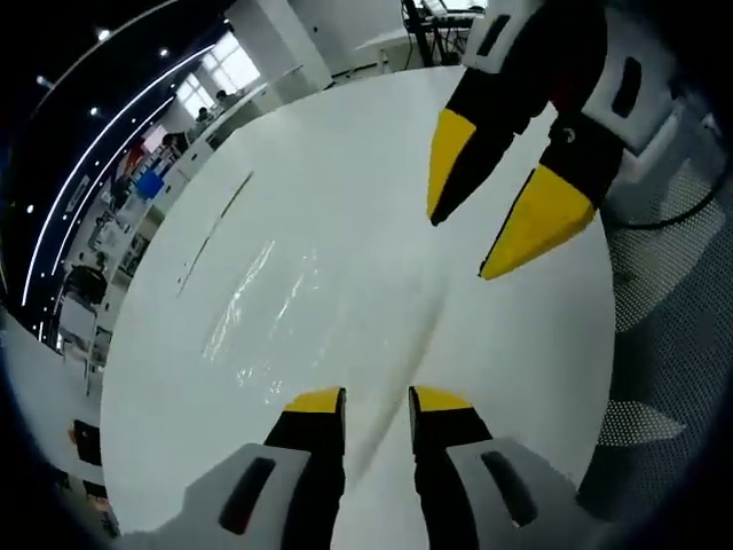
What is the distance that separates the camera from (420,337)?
0.569 feet

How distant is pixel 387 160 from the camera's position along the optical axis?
289mm

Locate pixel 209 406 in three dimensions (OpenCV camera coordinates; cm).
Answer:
(-19.3, 15.1, 20.6)

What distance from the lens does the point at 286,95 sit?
8.672 feet

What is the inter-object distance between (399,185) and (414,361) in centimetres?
18.8

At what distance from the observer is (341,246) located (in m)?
0.24

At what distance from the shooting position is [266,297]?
248mm

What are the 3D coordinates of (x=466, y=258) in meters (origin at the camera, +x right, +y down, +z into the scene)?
(0.077, -0.015, 0.190)

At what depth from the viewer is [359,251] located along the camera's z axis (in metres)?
0.23

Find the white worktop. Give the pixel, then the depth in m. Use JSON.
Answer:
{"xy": [515, 344], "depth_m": 0.145}

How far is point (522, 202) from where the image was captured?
6.6cm

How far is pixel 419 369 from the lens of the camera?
16.2 centimetres

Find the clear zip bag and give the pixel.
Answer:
[258, 300]

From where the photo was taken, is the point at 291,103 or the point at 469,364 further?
the point at 291,103

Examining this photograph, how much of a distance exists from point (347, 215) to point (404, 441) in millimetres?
225

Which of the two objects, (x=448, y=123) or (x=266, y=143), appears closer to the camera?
(x=448, y=123)

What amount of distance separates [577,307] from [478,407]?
0.11 meters

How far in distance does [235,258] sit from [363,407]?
27.1 cm

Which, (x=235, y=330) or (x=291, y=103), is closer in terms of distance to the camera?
(x=235, y=330)
